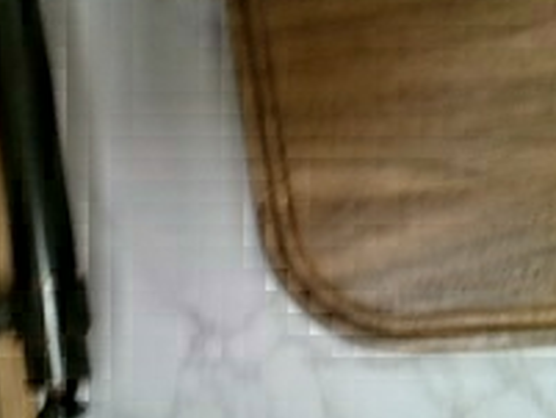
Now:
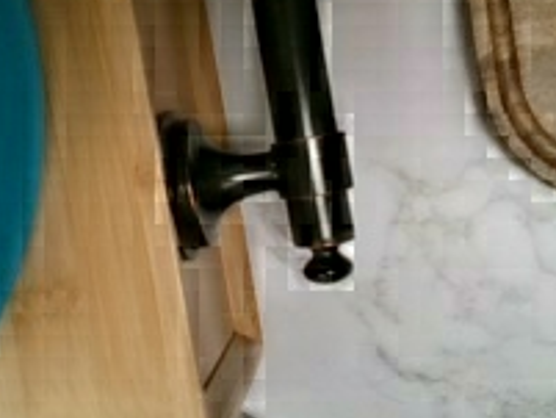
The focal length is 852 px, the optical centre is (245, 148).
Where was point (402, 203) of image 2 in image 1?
[194, 344]
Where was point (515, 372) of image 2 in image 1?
out of view
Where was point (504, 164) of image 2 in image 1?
[291, 308]
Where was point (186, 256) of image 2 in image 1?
out of view
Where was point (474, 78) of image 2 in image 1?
[262, 223]
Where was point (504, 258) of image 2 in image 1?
[291, 405]
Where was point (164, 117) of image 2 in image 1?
out of view
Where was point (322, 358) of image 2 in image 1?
out of view
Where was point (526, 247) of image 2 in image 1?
[313, 394]
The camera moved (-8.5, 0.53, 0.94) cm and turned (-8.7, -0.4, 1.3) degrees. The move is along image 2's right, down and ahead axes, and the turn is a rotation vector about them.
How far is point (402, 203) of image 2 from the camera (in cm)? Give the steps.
Match in image 1: (194, 344)
Lens distortion: small
Corrected for the turn = (194, 344) rotated by (8.7, 0.4, -1.3) degrees = (204, 212)
Disparity in x = 204 - 402 = -198 px
Pixels from centre = 204 - 245 = -41 px
Depth = (focal length × move right - pixels from centre × move ahead) / disparity = (852 × (-8.5) - (-41) × 0.94) / (-198) = (-7242 - (-38.54)) / (-198) = -7203.46 / (-198) = 36.4 cm
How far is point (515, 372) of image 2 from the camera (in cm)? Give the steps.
Match in image 1: out of view, so can't triangulate
Estimated depth ≈ 36.0 cm
